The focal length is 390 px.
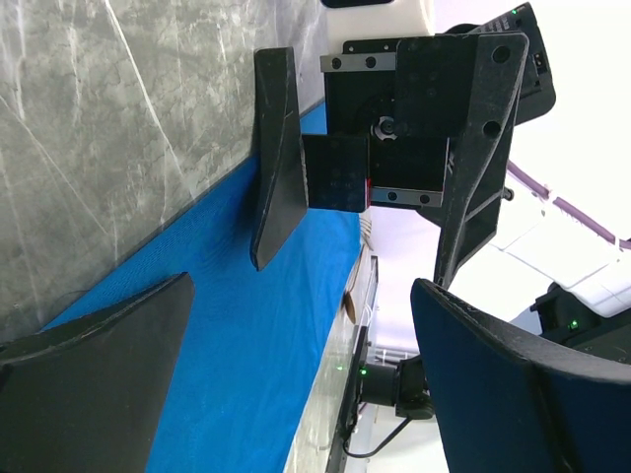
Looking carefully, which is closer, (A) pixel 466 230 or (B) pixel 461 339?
(B) pixel 461 339

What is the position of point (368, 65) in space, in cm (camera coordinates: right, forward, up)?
(3.0, 21.2, 9.6)

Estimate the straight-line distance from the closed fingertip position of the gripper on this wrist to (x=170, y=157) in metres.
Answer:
0.071

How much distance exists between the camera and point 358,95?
230 millimetres

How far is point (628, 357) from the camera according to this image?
361 millimetres

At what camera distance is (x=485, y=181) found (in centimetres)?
19.9

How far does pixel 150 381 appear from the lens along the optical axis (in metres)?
0.114

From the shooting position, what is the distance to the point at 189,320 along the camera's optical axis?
16.9 centimetres

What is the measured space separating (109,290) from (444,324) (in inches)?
4.10

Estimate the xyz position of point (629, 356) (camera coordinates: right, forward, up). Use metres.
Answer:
(0.297, 0.360, -0.111)

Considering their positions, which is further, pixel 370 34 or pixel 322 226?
pixel 322 226

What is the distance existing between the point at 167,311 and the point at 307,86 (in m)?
0.240

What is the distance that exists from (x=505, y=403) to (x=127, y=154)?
0.424ft

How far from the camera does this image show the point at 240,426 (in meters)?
0.225

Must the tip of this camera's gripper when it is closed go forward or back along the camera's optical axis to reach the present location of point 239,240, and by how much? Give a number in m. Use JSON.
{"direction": "forward", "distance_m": 0.061}

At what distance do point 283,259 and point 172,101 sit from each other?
0.150 metres

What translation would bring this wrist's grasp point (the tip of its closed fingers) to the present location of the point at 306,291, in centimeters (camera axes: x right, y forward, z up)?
(-0.1, 19.3, -2.9)

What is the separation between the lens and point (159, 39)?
0.462ft

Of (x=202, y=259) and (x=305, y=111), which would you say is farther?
(x=305, y=111)

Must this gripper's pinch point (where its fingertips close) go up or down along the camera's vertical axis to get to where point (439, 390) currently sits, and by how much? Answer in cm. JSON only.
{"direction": "down", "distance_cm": 2.7}

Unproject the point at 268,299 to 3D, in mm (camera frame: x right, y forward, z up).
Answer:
(-30, 257, -40)

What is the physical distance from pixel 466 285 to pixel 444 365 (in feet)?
2.567

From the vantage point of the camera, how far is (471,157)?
0.570ft

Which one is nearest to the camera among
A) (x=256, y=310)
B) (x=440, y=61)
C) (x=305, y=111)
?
(x=440, y=61)

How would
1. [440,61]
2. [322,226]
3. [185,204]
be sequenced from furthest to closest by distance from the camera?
[322,226] > [440,61] > [185,204]

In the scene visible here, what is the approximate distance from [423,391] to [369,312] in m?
0.201

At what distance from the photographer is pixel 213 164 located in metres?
0.182
